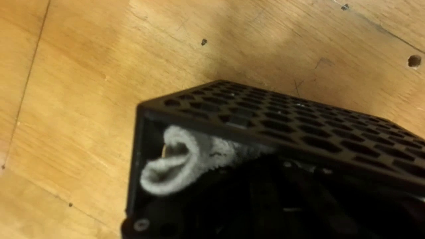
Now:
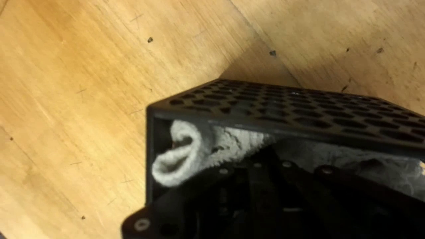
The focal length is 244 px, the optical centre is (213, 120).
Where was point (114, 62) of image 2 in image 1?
[169, 80]
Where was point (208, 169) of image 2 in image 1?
on the gripper
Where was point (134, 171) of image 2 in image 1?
hidden
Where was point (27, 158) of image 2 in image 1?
[93, 220]
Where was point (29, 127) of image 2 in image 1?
[88, 185]
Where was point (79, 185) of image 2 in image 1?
hidden
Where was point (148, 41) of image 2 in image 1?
[202, 43]
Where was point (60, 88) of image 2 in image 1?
[114, 129]
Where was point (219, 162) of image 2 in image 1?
moved
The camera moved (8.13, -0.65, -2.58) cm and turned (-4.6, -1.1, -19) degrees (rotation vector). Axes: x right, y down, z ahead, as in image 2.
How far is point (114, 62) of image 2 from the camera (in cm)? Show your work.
In image 1: (169, 80)
Lens distortion: small
Corrected for the turn = (169, 80) rotated by (4.6, 1.1, 19) degrees = (192, 48)
Shift in x = 192 - 114 = 78 px
Pixels from centre = 192 - 213 = -21 px
Depth = (focal length * move right - pixels from centre * move ahead) / shift = (244 * 8.13 - (-21) * (-2.58)) / 78 = (1983.72 - 54.18) / 78 = 1929.54 / 78 = 24.7 cm
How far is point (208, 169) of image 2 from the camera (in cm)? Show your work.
In image 1: it moves with the camera, so can't triangulate
Estimated depth ~ 12.0 cm
